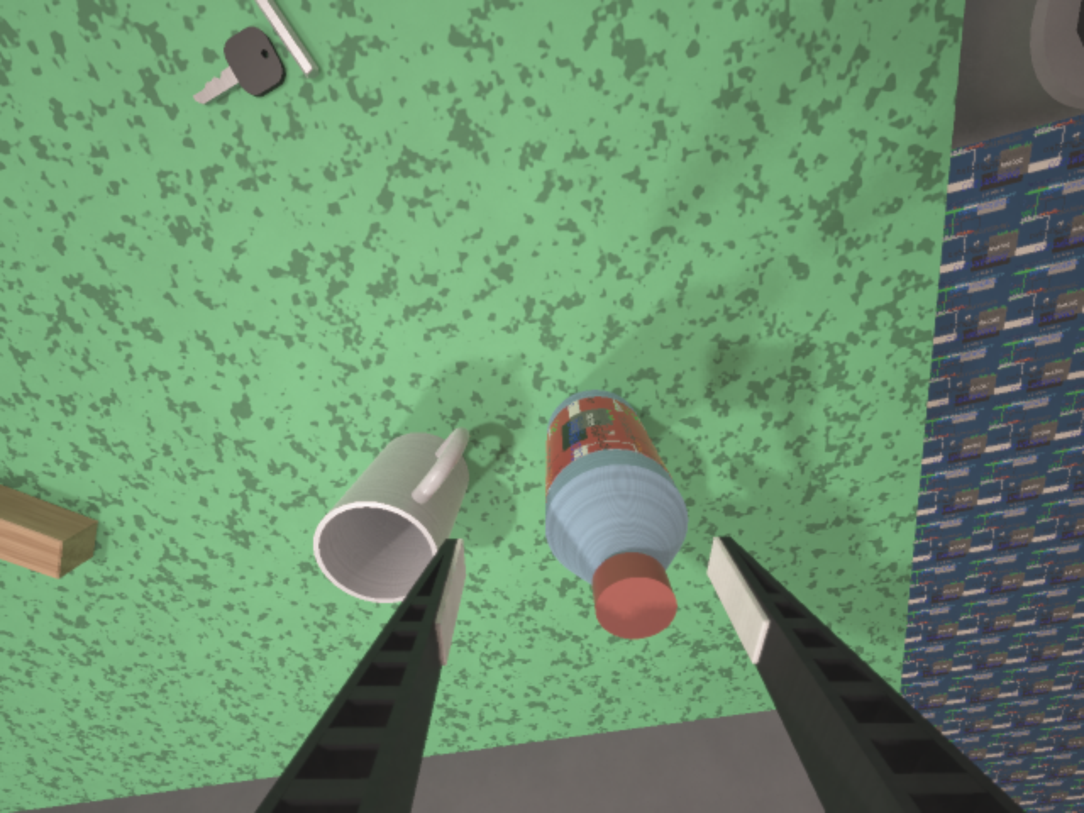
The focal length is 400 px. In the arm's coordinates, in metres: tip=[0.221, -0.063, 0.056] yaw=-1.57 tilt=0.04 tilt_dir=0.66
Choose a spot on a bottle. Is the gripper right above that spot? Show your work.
Bottle: at (613, 512)
Spot straight below the gripper: (578, 483)
Offset right in the picture ≈ 0.014 m
Offset up in the picture ≈ -0.005 m
Picture right, in the arm's axes = (cos(yaw), sin(yaw)) = (cos(-1.57), sin(-1.57)) = (0.001, -1.000)
Picture up, in the arm's axes = (-sin(yaw), cos(yaw)) = (1.000, 0.001)
Move = offset right × picture right + offset up × picture up = 0.014 × (0.001, -1.000) + (-0.005) × (1.000, 0.001) = (-0.005, -0.014) m
Goal = tip + move = (0.221, -0.063) + (-0.005, -0.014) = (0.216, -0.077) m
Length of the move = √((-0.005)² + (-0.014)²) = 0.015 m
Lined up (within 0.02 m)? 0.015 < 0.02, so yes
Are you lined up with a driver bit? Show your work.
Driver bit: at (288, 38)
Spot straight below the gripper: (578, 483)
Offset right in the picture ≈ -0.152 m
Offset up in the picture ≈ 0.204 m
Picture right, in the arm's axes = (cos(yaw), sin(yaw)) = (cos(-1.57), sin(-1.57)) = (0.001, -1.000)
Picture up, in the arm's axes = (-sin(yaw), cos(yaw)) = (1.000, 0.001)
Move = offset right × picture right + offset up × picture up = -0.152 × (0.001, -1.000) + 0.204 × (1.000, 0.001) = (0.204, 0.152) m
Goal = tip + move = (0.221, -0.063) + (0.204, 0.152) = (0.425, 0.089) m
Length of the move = √(0.204² + 0.152²) = 0.254 m
Lined up (within 0.02 m)? 0.254 ≥ 0.02, so no
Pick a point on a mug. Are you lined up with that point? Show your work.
Mug: at (387, 539)
Spot straight below the gripper: (578, 483)
Offset right in the picture ≈ -0.126 m
Offset up in the picture ≈ -0.089 m
Picture right, in the arm's axes = (cos(yaw), sin(yaw)) = (cos(-1.57), sin(-1.57)) = (0.001, -1.000)
Picture up, in the arm's axes = (-sin(yaw), cos(yaw)) = (1.000, 0.001)
Move = offset right × picture right + offset up × picture up = -0.126 × (0.001, -1.000) + (-0.089) × (1.000, 0.001) = (-0.089, 0.126) m
Goal = tip + move = (0.221, -0.063) + (-0.089, 0.126) = (0.132, 0.063) m
Length of the move = √((-0.089)² + 0.126²) = 0.154 m
Lined up (within 0.02 m)? 0.154 ≥ 0.02, so no
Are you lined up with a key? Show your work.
Key: at (246, 66)
Spot straight below the gripper: (578, 483)
Offset right in the picture ≈ -0.180 m
Offset up in the picture ≈ 0.193 m
Picture right, in the arm's axes = (cos(yaw), sin(yaw)) = (cos(-1.57), sin(-1.57)) = (0.001, -1.000)
Picture up, in the arm's axes = (-sin(yaw), cos(yaw)) = (1.000, 0.001)
Move = offset right × picture right + offset up × picture up = -0.180 × (0.001, -1.000) + 0.193 × (1.000, 0.001) = (0.193, 0.180) m
Goal = tip + move = (0.221, -0.063) + (0.193, 0.180) = (0.414, 0.117) m
Length of the move = √(0.193² + 0.180²) = 0.264 m
Lined up (within 0.02 m)? 0.264 ≥ 0.02, so no
